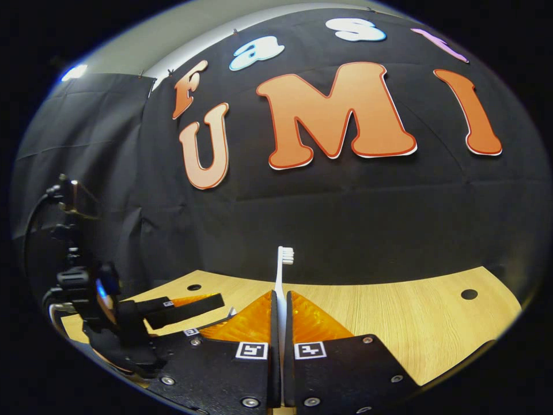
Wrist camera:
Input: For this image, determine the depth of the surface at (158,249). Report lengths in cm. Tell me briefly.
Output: 75.0cm, roughly.
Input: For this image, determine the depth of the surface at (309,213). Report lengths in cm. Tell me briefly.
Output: 43.8cm, roughly.
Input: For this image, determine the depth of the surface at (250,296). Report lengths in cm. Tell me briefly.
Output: 46.8cm, roughly.
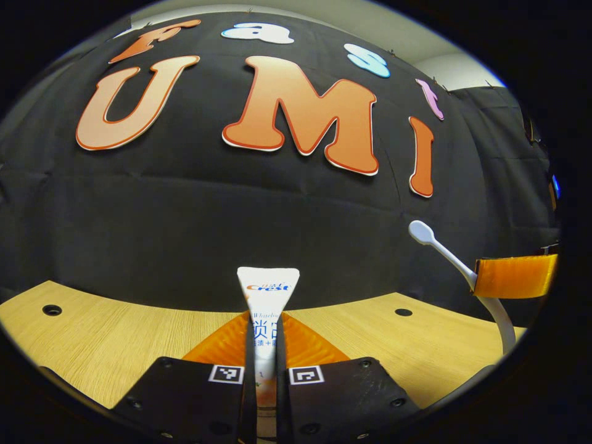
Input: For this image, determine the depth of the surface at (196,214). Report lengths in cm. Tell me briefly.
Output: 33.4cm, roughly.
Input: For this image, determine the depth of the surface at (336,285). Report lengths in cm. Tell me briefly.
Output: 46.7cm, roughly.
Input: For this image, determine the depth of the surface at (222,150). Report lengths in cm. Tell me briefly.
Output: 33.8cm, roughly.
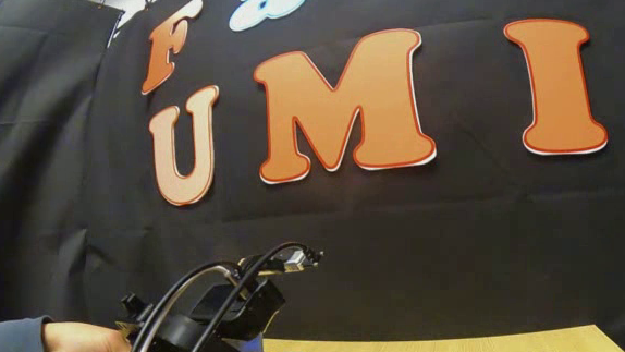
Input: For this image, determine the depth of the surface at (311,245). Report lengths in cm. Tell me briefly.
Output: 66.1cm, roughly.
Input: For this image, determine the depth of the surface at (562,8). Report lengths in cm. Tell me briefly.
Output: 44.9cm, roughly.
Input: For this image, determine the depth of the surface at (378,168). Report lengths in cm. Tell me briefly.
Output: 59.8cm, roughly.
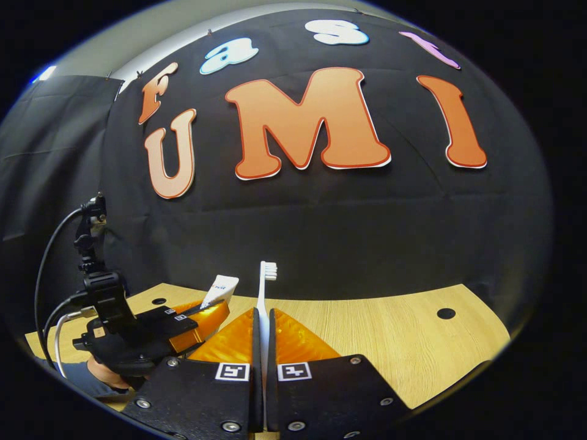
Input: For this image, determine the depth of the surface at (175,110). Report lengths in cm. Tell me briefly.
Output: 46.6cm, roughly.
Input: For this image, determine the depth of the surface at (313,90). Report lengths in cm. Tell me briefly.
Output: 35.4cm, roughly.
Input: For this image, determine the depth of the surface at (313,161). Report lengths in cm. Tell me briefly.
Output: 39.8cm, roughly.
